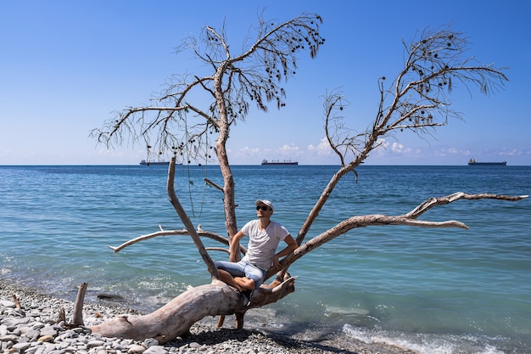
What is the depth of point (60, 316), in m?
5.434
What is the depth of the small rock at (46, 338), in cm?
494.9
